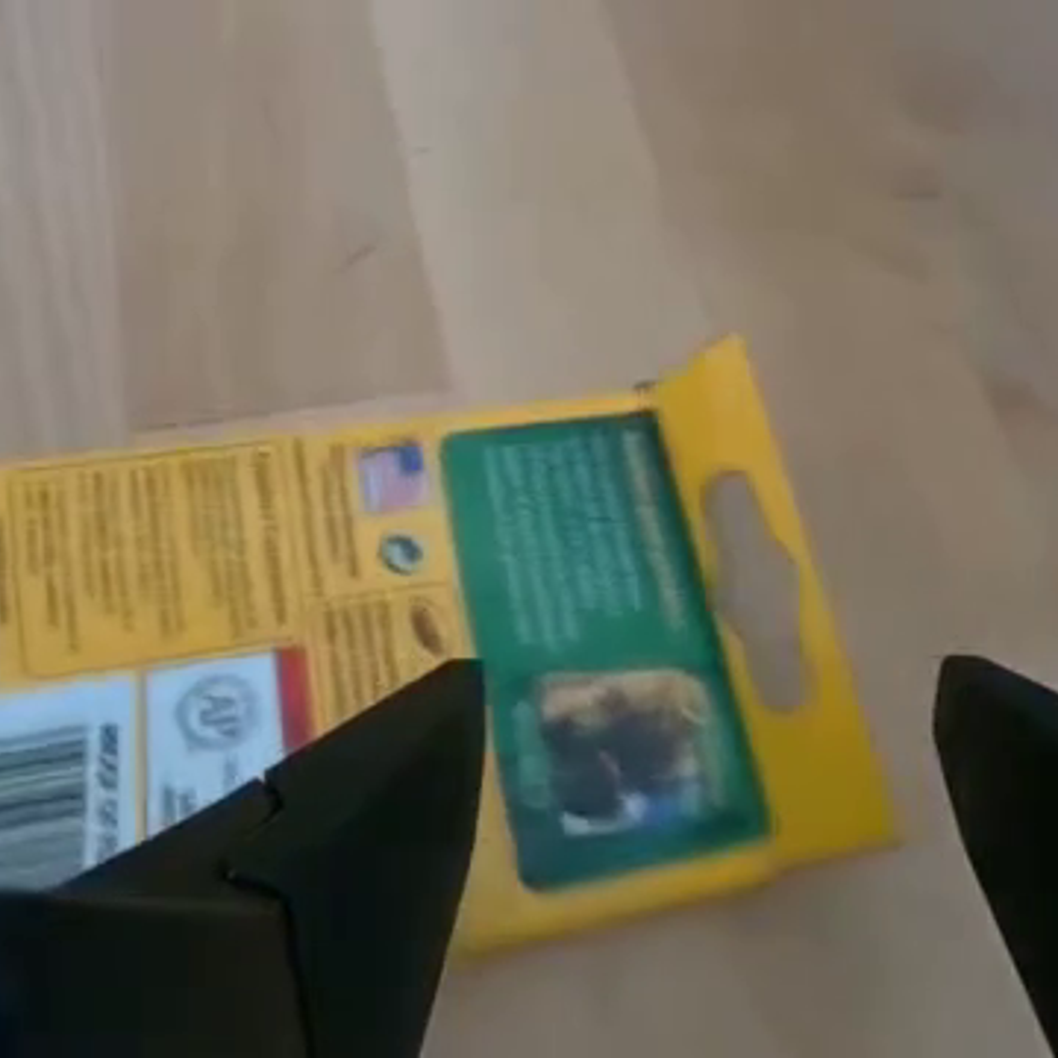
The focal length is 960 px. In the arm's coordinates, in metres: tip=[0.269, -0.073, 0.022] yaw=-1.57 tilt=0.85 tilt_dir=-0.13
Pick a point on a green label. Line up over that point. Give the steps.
Green label: pixel (621, 745)
Going straight down, the gripper lands at: (675, 748)
Offset right in the image: about -0.007 m
Offset up in the image: about 0.000 m
Image right, in the arm's axes = (cos(yaw), sin(yaw)) = (cos(-1.57), sin(-1.57)) = (0.001, -1.000)
Image up, in the arm's axes = (-sin(yaw), cos(yaw)) = (1.000, 0.001)
Move = offset right * image right + offset up * image up = -0.007 * (0.001, -1.000) + 0.000 * (1.000, 0.001) = (0.000, 0.007) m
New position = tip + move = (0.269, -0.073) + (0.000, 0.007) = (0.269, -0.066) m
Length of the move = sqrt(0.000^2 + 0.007^2) = 0.007 m
Lined up before the move (within 0.02 m)? 0.007 < 0.02, so yes
